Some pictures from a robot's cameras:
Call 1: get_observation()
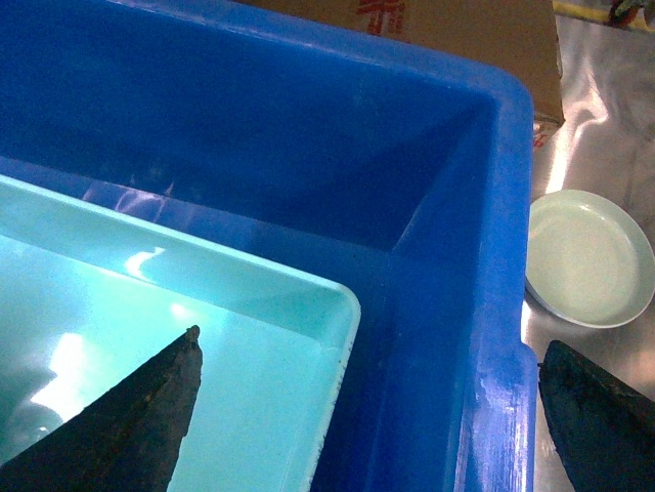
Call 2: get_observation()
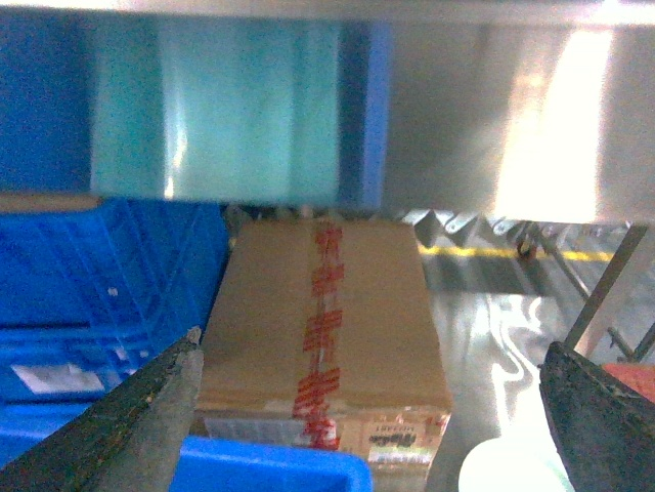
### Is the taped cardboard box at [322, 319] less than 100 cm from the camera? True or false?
True.

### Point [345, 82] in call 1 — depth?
17.2 cm.

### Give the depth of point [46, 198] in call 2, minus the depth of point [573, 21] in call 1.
-27.0 cm.

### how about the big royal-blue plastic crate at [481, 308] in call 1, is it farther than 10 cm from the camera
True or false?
True.

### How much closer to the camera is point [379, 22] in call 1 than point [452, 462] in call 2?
27.4 cm.

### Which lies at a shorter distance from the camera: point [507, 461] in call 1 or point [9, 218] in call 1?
Point [507, 461] in call 1.

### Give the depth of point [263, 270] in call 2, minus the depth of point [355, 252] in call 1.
47.6 cm.

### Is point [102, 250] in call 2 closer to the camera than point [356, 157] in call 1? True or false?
False.

